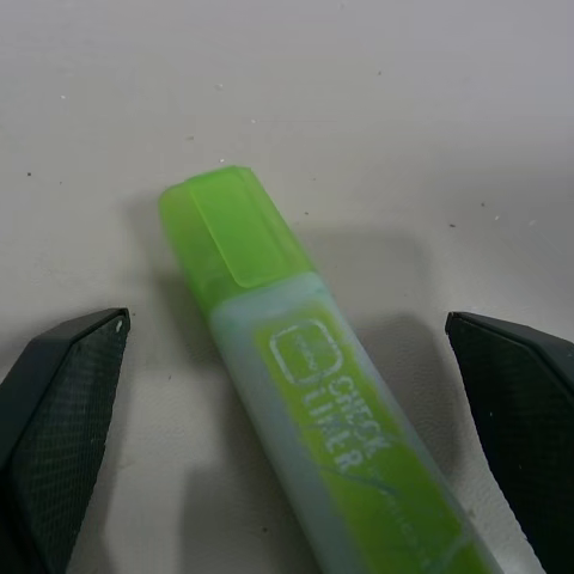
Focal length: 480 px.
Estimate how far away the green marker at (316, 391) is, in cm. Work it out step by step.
Real size ≈ 2.3 cm
Edge pixels: (256, 429), (369, 360)
Size in the image = sqrt((369 - 256)^2 + (429 - 360)^2) = 132 px
Depth = focal length * real size / size in the image = 480 * 2.3 / 132 = 8.4 cm
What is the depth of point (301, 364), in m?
0.081
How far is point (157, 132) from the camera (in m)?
0.132
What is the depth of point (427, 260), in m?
0.116
